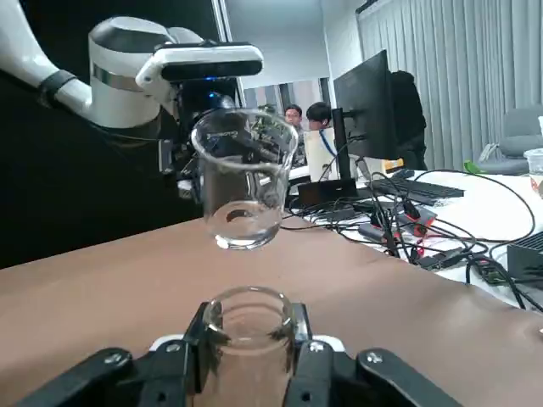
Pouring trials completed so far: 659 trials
Work out which of the spot at pixel <25, 394> and the spot at pixel <482, 78> is closer to the camera. The spot at pixel <25, 394>.
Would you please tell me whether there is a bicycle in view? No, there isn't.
I want to know how far the spot at pixel <57, 321> is from the camera. 639 millimeters.
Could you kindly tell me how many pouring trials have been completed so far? So far, 659 trials have been completed.
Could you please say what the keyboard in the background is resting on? The keyboard is resting on the white table.
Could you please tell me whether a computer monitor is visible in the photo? Yes, there is.
How far away does the point at <250, 365> sit from the point where this was shot? 123 millimeters.
